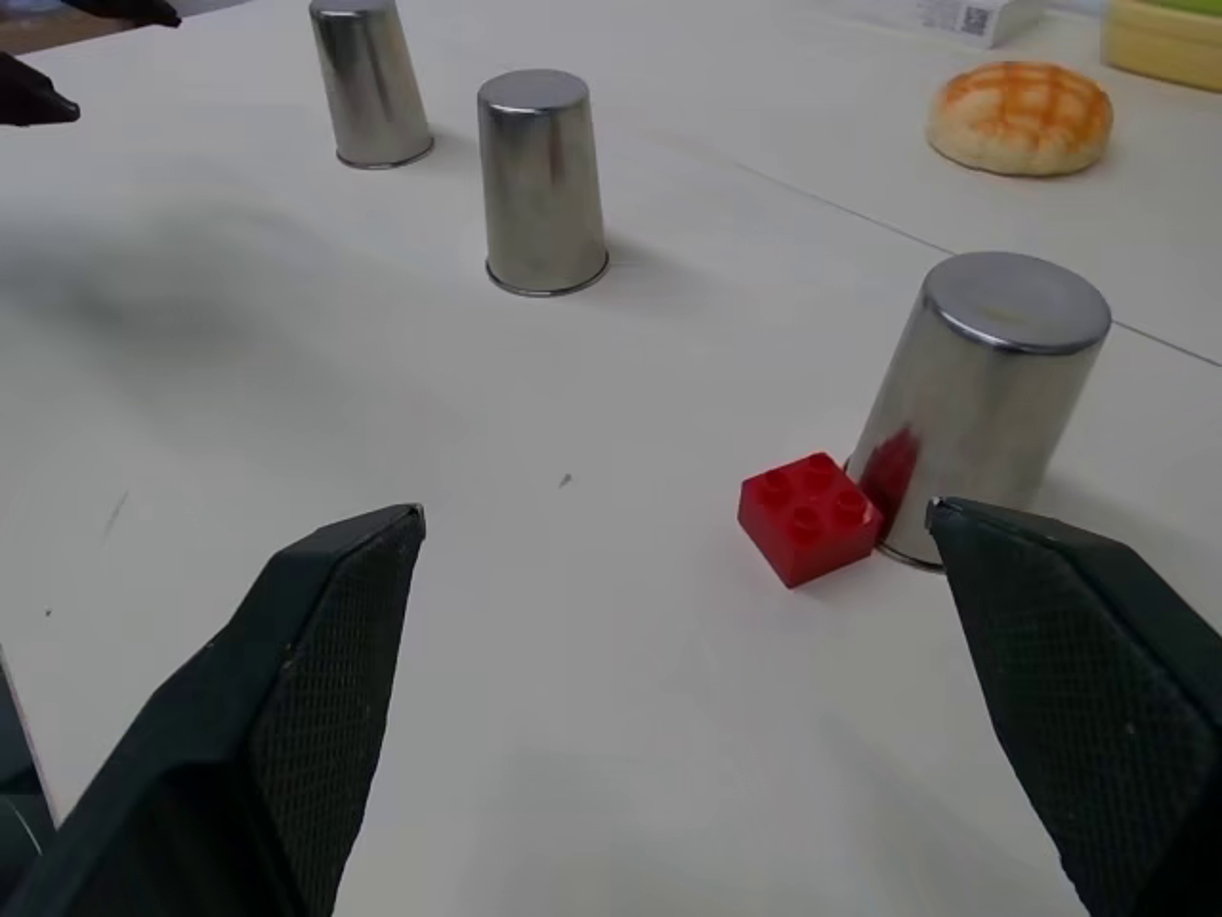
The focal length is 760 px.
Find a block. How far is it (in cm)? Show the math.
Location: (808, 516)
Endpoints: (754, 544), (862, 490)
Span in pixels = sqrt((862 - 754)**2 + (544 - 490)**2) = 121 px
True span ~ 3.5 cm
Depth = focal length * true span / span in pixels = 760 * 3.5 / 121 = 22.0 cm
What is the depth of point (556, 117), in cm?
28.6
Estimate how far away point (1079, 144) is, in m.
0.39
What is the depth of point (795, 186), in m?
0.40
